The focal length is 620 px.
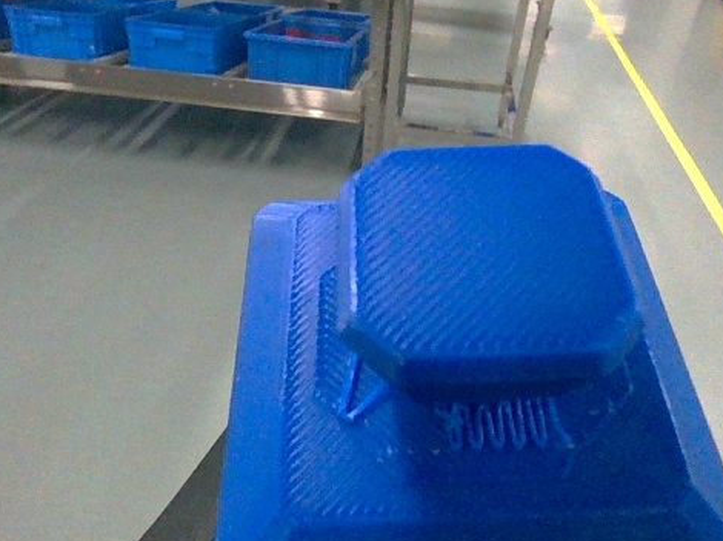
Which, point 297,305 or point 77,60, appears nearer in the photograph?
point 297,305

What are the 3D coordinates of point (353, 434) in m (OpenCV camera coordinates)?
(-0.001, 0.016, 0.061)

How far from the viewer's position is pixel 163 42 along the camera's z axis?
6.901ft

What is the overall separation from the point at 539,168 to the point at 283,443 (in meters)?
0.040

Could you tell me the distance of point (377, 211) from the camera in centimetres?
6.5

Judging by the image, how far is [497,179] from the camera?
0.219 ft

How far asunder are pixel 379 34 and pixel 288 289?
7.044 feet

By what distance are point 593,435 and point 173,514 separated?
47 millimetres

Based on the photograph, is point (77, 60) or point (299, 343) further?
point (77, 60)

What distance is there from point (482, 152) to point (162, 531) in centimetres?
5.5

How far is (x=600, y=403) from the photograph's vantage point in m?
0.061

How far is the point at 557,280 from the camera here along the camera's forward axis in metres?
0.059

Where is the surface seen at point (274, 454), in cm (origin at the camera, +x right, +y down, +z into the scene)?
(-0.8, 1.8, 6.1)

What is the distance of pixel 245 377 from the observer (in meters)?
0.065

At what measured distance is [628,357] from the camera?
0.199ft

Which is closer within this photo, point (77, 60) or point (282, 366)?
point (282, 366)

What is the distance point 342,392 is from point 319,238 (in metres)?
0.019

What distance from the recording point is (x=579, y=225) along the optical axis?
0.062 metres

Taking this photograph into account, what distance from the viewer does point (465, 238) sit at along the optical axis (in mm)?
62

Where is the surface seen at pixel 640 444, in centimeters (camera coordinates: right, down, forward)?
(2.7, 1.7, 6.0)
